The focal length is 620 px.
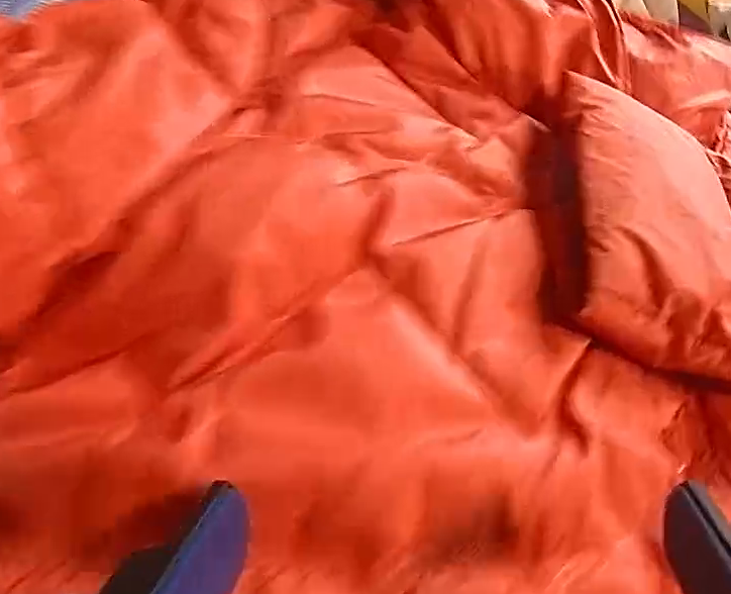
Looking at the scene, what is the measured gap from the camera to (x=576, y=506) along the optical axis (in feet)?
0.508

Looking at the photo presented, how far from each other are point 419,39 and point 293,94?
77 mm

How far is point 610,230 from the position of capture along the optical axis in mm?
187

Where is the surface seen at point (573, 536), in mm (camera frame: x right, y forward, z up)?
(54, 150, -63)

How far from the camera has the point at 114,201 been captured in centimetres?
15.5

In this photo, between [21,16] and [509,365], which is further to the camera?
[21,16]

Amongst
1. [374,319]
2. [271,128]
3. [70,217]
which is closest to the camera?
[70,217]

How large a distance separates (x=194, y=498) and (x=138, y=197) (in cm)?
8.0

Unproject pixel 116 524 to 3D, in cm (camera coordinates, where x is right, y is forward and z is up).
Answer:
(-5.5, 12.1, -4.7)

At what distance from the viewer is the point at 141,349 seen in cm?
14.9

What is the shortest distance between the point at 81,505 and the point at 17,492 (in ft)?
0.053

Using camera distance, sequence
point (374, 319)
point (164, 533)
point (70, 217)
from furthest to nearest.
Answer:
1. point (374, 319)
2. point (70, 217)
3. point (164, 533)

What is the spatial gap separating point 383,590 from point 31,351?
0.103m

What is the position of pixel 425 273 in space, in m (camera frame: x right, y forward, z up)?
(0.018, 0.185, 0.007)

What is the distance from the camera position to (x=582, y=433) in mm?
171

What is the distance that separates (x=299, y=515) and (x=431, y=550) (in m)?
0.031

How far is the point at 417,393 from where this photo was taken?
0.159 m

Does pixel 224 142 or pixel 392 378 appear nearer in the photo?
pixel 392 378

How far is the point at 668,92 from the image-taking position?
28.3cm

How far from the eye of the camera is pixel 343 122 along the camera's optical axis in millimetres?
210

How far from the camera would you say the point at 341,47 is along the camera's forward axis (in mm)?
248

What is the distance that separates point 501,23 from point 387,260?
14.8cm

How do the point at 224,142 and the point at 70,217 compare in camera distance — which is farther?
the point at 224,142
